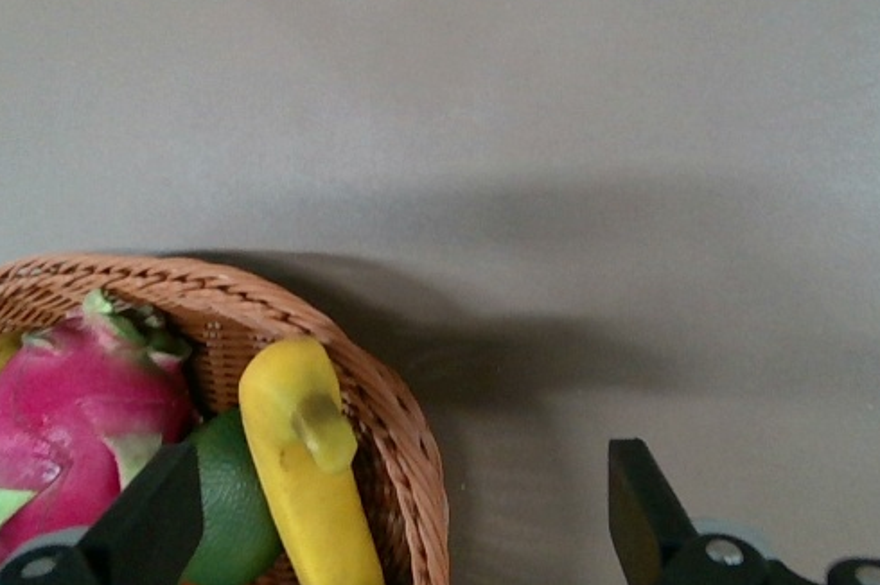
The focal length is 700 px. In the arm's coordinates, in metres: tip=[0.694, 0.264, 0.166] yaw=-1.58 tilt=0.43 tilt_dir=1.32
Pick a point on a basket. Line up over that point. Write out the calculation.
Basket: pixel (404, 485)
Going straight down, the gripper lands at: (574, 330)
Offset right in the image: about -0.053 m
Offset up in the image: about -0.053 m
Image right, in the arm's axes = (cos(yaw), sin(yaw)) = (cos(-1.58), sin(-1.58)) = (-0.009, -1.000)
Image up, in the arm's axes = (-sin(yaw), cos(yaw)) = (1.000, -0.009)
Move = offset right * image right + offset up * image up = -0.053 * (-0.009, -1.000) + (-0.053) * (1.000, -0.009) = (-0.053, 0.053) m
New position = tip + move = (0.694, 0.264) + (-0.053, 0.053) = (0.641, 0.317) m
Length of the move = sqrt((-0.053)^2 + 0.053^2) = 0.075 m
Lined up before the move (within 0.02 m)? 0.075 >= 0.02, so no
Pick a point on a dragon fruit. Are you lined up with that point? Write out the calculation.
Dragon fruit: pixel (90, 399)
Going straight down, the gripper lands at: (574, 330)
Offset right in the image: about -0.204 m
Offset up in the image: about -0.030 m
Image right, in the arm's axes = (cos(yaw), sin(yaw)) = (cos(-1.58), sin(-1.58)) = (-0.009, -1.000)
Image up, in the arm's axes = (-sin(yaw), cos(yaw)) = (1.000, -0.009)
Move = offset right * image right + offset up * image up = -0.204 * (-0.009, -1.000) + (-0.030) * (1.000, -0.009) = (-0.028, 0.204) m
New position = tip + move = (0.694, 0.264) + (-0.028, 0.204) = (0.666, 0.468) m
Length of the move = sqrt((-0.028)^2 + 0.204^2) = 0.206 m
Lined up (within 0.02 m)? 0.206 >= 0.02, so no
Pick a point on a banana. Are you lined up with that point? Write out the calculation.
Banana: pixel (281, 408)
Going straight down, the gripper lands at: (574, 330)
Offset right in the image: about -0.074 m
Offset up in the image: about -0.011 m
Image right, in the arm's axes = (cos(yaw), sin(yaw)) = (cos(-1.58), sin(-1.58)) = (-0.009, -1.000)
Image up, in the arm's axes = (-sin(yaw), cos(yaw)) = (1.000, -0.009)
Move = offset right * image right + offset up * image up = -0.074 * (-0.009, -1.000) + (-0.011) * (1.000, -0.009) = (-0.010, 0.074) m
New position = tip + move = (0.694, 0.264) + (-0.010, 0.074) = (0.684, 0.338) m
Length of the move = sqrt((-0.010)^2 + 0.074^2) = 0.075 m
Lined up (within 0.02 m)? 0.075 >= 0.02, so no
